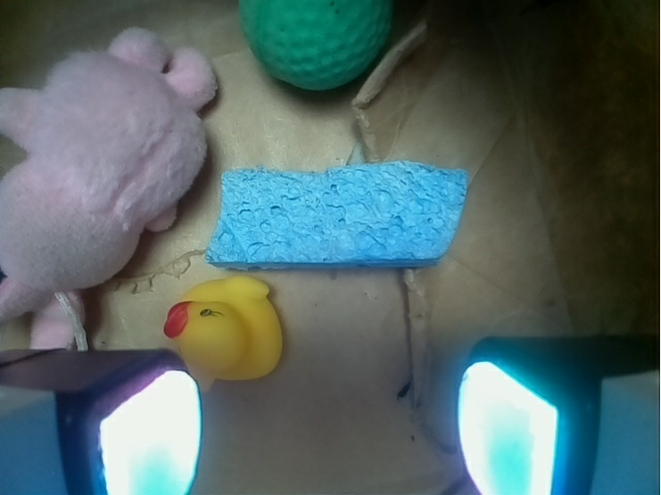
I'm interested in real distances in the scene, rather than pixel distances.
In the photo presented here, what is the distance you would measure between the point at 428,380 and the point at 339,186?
0.07 m

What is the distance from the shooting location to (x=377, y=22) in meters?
0.08

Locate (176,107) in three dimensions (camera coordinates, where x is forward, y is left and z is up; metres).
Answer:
(0.086, 0.036, 0.038)

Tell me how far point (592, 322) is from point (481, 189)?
60mm

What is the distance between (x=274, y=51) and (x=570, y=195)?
0.10 metres

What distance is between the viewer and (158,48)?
89 mm

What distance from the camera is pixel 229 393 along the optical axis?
0.346 ft

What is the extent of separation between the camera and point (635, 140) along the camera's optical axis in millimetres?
108

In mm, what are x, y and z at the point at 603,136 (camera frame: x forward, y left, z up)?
(108, -99, 40)

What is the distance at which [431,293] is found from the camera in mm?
108

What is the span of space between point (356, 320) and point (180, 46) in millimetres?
102

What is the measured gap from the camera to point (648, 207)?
4.26 inches

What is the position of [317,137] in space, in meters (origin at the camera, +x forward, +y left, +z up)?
(0.105, -0.001, 0.036)

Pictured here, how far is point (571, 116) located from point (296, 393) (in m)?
0.13

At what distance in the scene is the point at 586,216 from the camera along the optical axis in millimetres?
108

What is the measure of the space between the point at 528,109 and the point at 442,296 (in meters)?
0.07

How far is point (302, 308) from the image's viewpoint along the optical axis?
107 mm

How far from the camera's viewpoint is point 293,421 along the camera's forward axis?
10.6 centimetres
